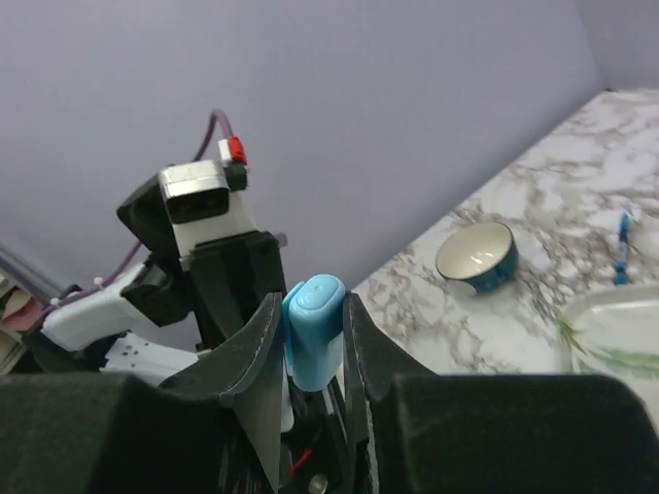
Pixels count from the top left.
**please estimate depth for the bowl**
About 23.8 inches.

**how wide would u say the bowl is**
About 4.3 inches.

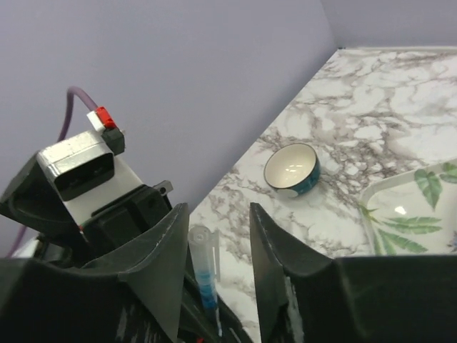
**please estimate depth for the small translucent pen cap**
About 5.1 inches.

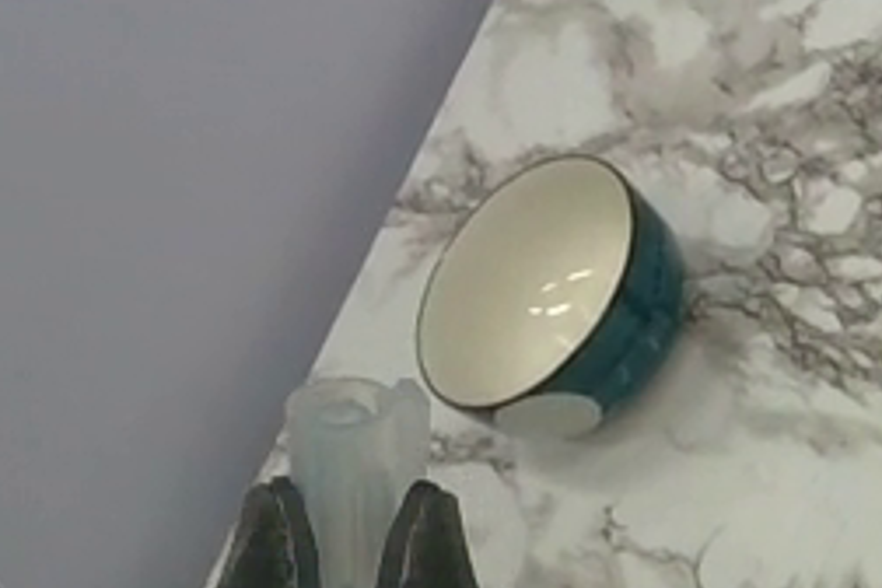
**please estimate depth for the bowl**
About 22.5 inches.

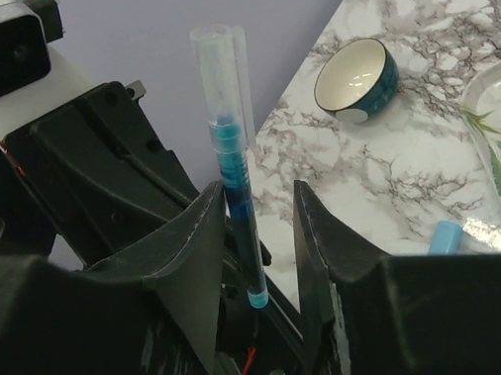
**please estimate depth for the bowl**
About 21.2 inches.

